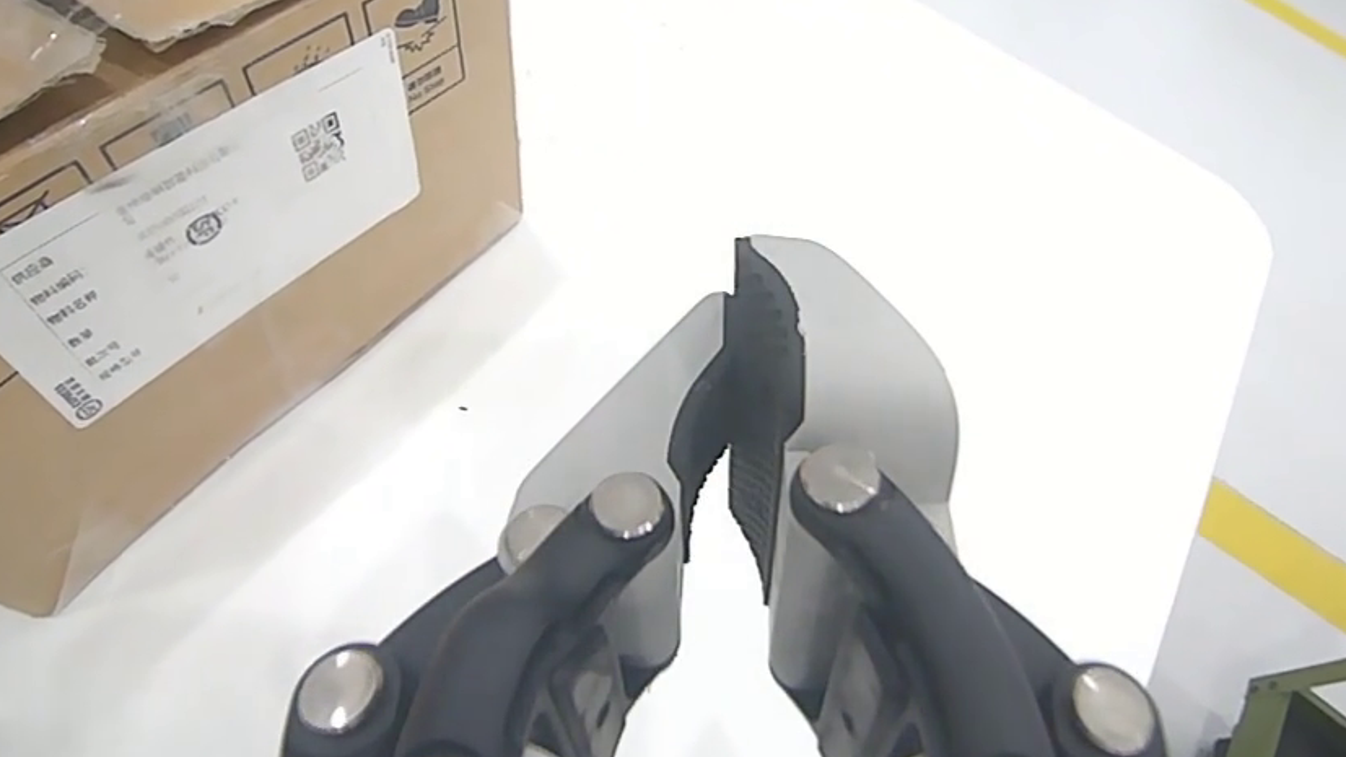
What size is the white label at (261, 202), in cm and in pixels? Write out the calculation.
Physical size: about 12.6 cm
Edges: (0, 355), (408, 117)
Apparent size = sqrt((408 - 0)^2 + (355 - 117)^2) = 472 px
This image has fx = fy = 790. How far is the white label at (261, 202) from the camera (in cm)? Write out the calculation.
Distance = focal length * physical size / apparent size = 790 * 12.6 / 472 = 21.1 cm
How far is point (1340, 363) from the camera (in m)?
1.31
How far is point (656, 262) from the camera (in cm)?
37.7
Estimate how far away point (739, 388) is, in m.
0.12
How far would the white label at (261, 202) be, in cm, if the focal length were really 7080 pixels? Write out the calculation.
Distance = focal length * physical size / apparent size = 7080 * 12.6 / 472 = 189.0 cm
